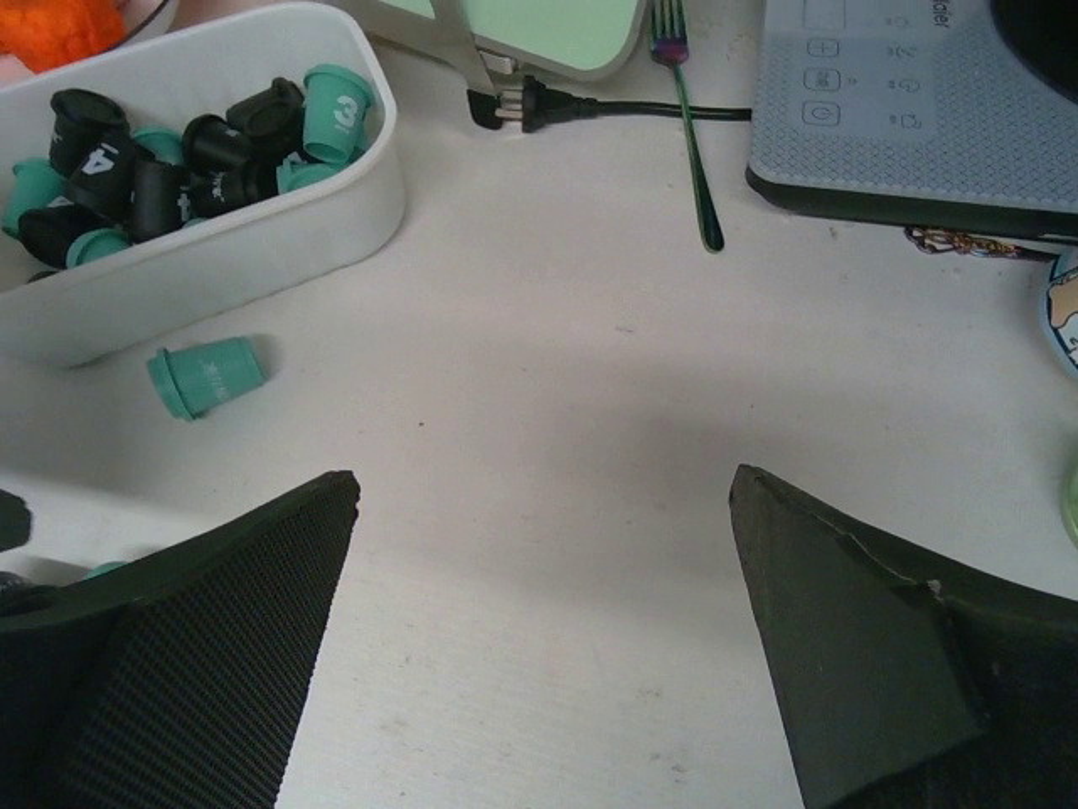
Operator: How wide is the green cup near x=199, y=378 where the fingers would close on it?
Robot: 2.7 cm
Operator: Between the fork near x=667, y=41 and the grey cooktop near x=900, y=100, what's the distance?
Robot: 15.9 cm
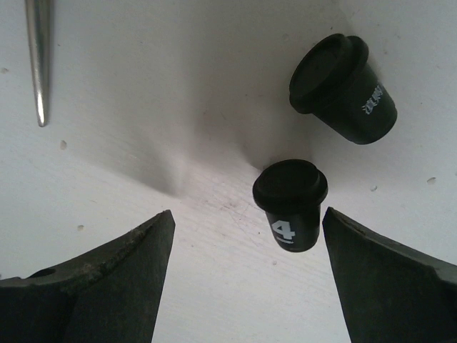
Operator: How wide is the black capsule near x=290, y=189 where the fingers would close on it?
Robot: 3.2 cm
